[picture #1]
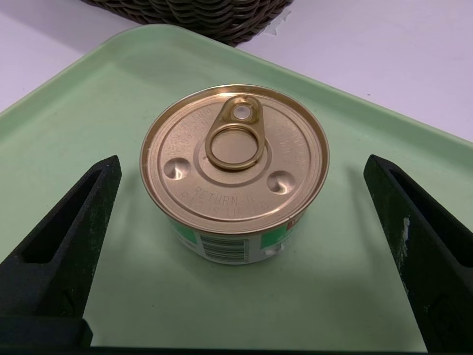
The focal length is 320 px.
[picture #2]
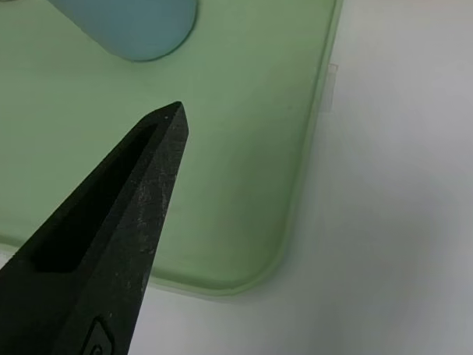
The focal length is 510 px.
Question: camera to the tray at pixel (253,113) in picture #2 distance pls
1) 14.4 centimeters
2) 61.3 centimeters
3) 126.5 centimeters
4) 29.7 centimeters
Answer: 4)

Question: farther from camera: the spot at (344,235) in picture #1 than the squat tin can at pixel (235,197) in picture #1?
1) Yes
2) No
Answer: 1)

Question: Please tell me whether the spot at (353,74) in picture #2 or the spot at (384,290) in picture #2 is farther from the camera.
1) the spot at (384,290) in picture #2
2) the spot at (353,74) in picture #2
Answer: 2)

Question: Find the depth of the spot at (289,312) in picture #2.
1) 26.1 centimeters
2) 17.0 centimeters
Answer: 1)

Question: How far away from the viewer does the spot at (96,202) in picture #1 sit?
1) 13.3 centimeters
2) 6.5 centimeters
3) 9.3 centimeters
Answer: 3)

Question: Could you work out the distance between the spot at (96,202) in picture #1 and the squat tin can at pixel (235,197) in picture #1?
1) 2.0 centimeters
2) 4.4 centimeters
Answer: 2)

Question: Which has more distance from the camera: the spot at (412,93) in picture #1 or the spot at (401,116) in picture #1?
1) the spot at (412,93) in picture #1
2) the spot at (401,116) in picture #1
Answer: 1)

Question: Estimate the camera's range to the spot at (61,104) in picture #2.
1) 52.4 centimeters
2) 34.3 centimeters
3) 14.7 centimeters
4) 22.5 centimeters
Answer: 2)

